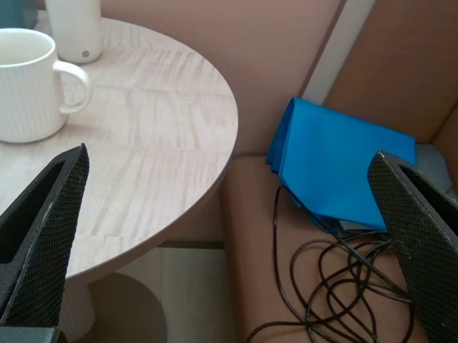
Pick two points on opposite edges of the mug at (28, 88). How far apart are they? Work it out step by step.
True size ≈ 12.2 cm
Edge pixels: (10, 28), (44, 138)
Apparent size = sqrt((44 - 10)^2 + (138 - 28)^2) = 115 px
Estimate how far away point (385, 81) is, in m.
0.712
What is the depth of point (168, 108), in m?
0.460
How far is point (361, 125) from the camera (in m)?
0.742
